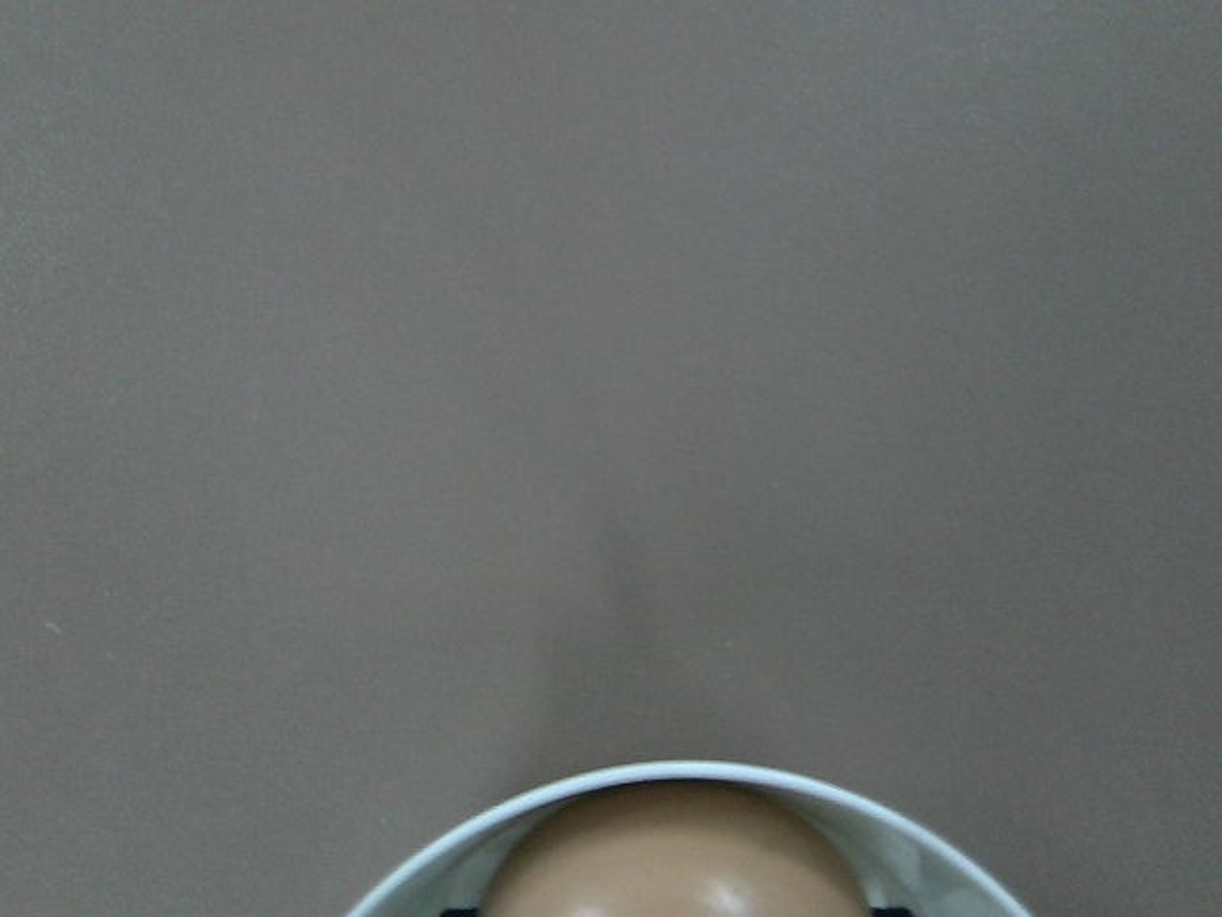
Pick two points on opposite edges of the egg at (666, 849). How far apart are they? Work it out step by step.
Physical size ≈ 5.1 cm
Endpoints: (514, 849), (835, 849)
Size in pixels = 835 - 514 = 321 px
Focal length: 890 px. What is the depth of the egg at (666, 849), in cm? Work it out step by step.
Distance from the camera = focal length * physical size / size in pixels = 890 * 5.1 / 321 = 14.1 cm
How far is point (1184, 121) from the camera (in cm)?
17.8
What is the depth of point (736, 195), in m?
0.17
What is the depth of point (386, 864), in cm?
16.1
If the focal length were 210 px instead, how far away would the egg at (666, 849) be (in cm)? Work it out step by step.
Distance from the camera = focal length * physical size / size in pixels = 210 * 5.1 / 321 = 3.3 cm
